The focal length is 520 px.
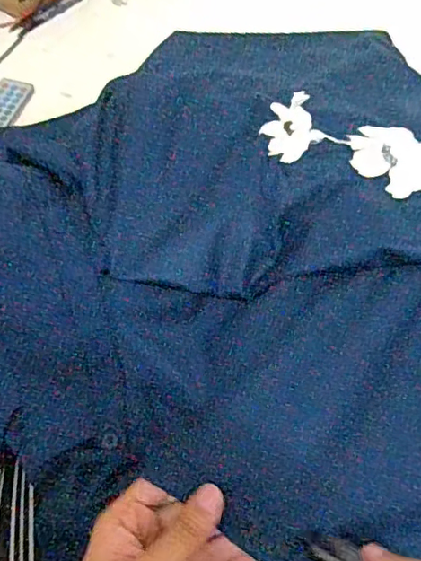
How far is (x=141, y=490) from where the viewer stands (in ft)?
0.952

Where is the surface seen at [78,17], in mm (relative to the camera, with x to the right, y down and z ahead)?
(-164, -321, 692)

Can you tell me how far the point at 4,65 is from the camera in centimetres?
63.4

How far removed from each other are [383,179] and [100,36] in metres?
0.434

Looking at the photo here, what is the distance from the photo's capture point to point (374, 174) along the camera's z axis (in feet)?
1.388

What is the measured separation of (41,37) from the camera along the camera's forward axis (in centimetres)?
67.0

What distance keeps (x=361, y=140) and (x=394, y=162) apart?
0.119ft

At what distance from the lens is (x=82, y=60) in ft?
2.152

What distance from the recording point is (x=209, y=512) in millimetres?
274

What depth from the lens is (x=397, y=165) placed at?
42.4 centimetres

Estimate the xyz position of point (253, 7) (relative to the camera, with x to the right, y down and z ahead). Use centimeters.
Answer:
(5.8, -36.0, 75.1)

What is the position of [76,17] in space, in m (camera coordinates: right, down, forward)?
(-0.166, -0.320, 0.690)

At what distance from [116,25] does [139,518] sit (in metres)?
0.614

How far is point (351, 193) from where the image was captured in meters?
0.420

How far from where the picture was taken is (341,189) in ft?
1.386

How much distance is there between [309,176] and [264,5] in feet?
1.420
